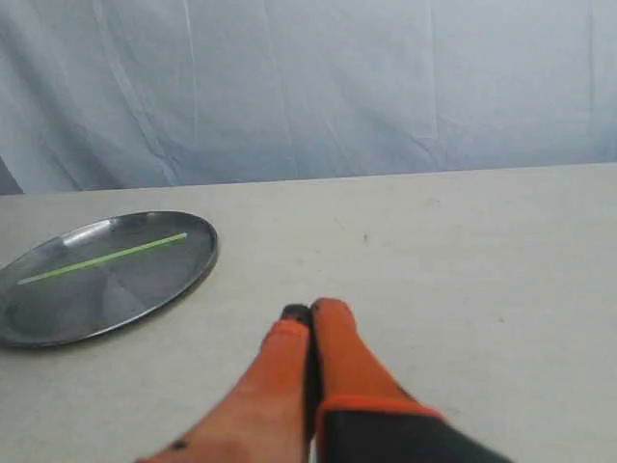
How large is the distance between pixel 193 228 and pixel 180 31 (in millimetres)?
354

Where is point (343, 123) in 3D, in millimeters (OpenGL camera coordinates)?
(61, 148, -800)

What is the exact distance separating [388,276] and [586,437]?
0.217 metres

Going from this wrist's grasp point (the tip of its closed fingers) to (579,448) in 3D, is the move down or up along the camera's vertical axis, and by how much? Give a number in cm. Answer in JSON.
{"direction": "down", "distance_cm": 11.3}

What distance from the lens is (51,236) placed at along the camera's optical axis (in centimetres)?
68.0

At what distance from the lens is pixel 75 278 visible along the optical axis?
1.849 ft

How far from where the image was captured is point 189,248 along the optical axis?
58.3 cm

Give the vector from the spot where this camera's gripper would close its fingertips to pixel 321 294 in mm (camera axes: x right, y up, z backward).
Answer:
(13, -48, -351)

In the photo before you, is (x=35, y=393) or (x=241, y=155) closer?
(x=35, y=393)

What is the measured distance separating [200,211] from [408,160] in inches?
14.11

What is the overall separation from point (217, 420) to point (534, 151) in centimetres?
79.0

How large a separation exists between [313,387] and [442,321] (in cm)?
33.2

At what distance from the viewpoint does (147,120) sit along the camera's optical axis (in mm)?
876

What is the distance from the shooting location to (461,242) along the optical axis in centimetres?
51.8

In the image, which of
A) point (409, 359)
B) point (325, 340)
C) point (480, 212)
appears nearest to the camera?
point (325, 340)

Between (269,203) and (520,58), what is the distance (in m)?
0.419

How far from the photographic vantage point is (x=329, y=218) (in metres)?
0.609

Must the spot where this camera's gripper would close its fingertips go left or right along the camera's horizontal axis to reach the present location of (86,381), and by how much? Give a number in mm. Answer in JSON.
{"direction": "left", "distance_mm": 191}

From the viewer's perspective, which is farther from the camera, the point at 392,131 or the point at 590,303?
the point at 392,131

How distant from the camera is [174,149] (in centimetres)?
89.9

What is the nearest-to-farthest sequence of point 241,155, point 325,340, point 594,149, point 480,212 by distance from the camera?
point 325,340 → point 480,212 → point 594,149 → point 241,155

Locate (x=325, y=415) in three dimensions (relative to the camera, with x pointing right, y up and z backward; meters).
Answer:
(0.003, -0.039, -0.091)

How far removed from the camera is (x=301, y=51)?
751 mm

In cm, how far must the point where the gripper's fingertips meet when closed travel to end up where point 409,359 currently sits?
28.6

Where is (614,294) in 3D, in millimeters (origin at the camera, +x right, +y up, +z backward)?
(265, -71, -413)

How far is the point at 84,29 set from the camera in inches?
31.70

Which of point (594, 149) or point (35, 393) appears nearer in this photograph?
point (35, 393)
